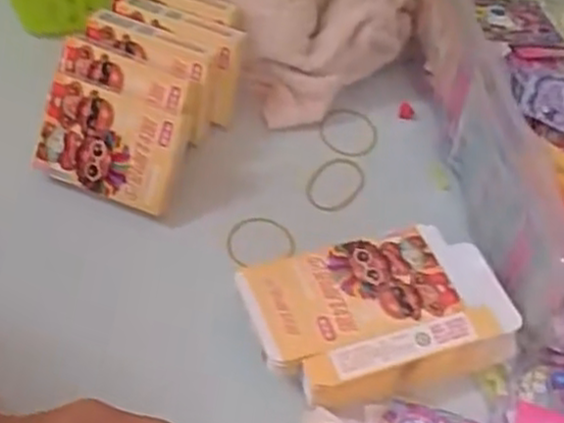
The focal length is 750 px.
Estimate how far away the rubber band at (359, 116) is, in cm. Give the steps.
Edges: (319, 133), (378, 133)
True size ~ 4.3 cm
Size in pixels = 378 - 319 = 59 px
Distance = focal length * true size / size in pixels = 750 * 4.3 / 59 = 54.7 cm
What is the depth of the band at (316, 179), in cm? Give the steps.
Edges: (305, 184), (365, 184)
True size ~ 4.1 cm
Size in pixels = 365 - 305 = 60 px
Distance = focal length * true size / size in pixels = 750 * 4.1 / 60 = 51.2 cm
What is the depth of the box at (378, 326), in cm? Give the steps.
Edges: (261, 346), (502, 286)
True size ~ 14.5 cm
Size in pixels = sqrt((502 - 261)**2 + (346 - 286)**2) = 248 px
Distance = focal length * true size / size in pixels = 750 * 14.5 / 248 = 43.9 cm
